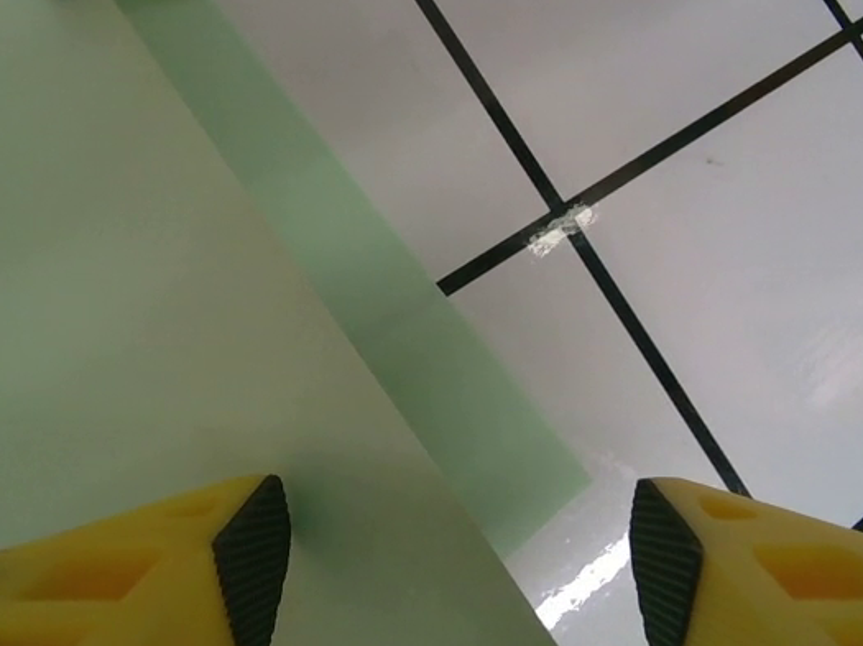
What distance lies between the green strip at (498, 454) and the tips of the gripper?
4.6 centimeters
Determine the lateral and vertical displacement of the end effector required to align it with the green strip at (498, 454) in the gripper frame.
0.9 centimeters right, 2.5 centimeters down
